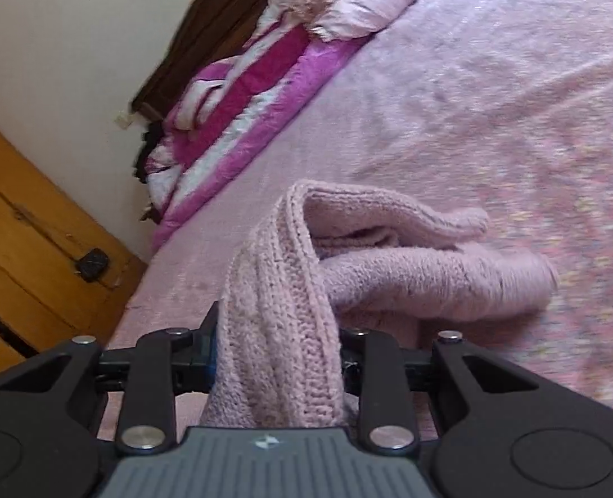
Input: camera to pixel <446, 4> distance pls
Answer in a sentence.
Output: Its depth is about 0.79 metres.
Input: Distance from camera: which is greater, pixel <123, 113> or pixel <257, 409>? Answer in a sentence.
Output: That would be pixel <123, 113>.
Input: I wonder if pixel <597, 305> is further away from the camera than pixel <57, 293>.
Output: no
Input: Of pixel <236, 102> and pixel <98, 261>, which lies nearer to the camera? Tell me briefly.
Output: Closer: pixel <236, 102>
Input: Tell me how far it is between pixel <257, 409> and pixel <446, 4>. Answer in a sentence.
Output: They're about 0.96 metres apart.
